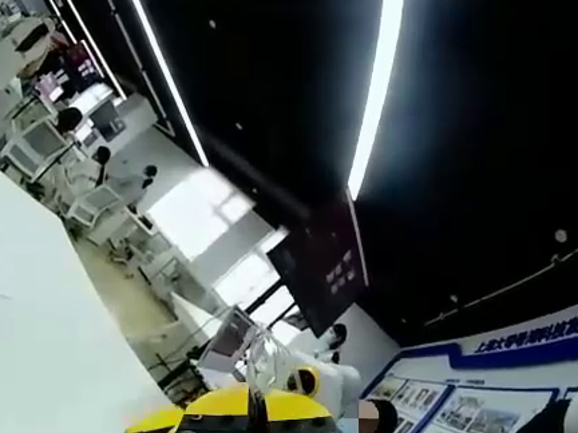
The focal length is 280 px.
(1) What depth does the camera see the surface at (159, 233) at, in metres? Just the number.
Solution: 4.59
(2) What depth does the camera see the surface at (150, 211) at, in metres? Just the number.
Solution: 5.24
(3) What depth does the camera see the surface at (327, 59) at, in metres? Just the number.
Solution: 2.22
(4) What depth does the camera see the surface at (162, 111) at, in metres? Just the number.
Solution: 5.65
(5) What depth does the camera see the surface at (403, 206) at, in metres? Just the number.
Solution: 2.73
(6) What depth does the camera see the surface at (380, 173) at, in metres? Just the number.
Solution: 2.70
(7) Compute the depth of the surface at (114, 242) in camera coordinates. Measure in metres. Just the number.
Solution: 4.09
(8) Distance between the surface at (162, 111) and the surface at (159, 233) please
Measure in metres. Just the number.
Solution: 2.96
